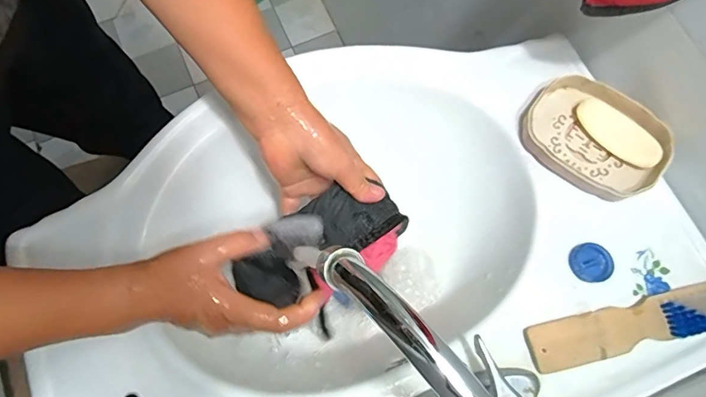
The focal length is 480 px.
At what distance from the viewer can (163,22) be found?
1.156 feet

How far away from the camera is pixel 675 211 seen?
48.5 centimetres

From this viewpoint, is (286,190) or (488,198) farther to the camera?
(488,198)

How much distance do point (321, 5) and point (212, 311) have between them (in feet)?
4.10

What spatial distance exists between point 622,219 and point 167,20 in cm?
45.2

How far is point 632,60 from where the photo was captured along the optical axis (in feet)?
1.56

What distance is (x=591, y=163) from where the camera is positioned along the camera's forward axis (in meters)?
0.49

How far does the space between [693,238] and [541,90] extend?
200 millimetres

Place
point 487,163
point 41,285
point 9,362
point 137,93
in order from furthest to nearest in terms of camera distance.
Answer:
point 9,362 > point 137,93 > point 487,163 > point 41,285

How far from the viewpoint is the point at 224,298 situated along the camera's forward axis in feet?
1.16

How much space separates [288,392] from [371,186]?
19.7 cm

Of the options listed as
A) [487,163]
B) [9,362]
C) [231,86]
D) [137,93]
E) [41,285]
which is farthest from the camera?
[9,362]

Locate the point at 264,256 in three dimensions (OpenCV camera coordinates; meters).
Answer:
(-0.071, 0.046, 0.376)

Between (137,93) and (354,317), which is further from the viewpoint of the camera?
(137,93)

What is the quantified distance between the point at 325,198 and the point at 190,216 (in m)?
0.15

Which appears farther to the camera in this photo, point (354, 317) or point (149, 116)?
point (149, 116)

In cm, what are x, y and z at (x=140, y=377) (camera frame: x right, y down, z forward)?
(-18.6, 15.6, 40.9)

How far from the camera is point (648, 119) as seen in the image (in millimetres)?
481

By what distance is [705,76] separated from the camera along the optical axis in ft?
1.38

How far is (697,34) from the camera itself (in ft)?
1.35

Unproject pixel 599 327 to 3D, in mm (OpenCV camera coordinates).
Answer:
(217, 113, 439)

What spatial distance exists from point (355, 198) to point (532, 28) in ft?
1.14

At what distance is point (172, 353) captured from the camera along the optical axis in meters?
0.42
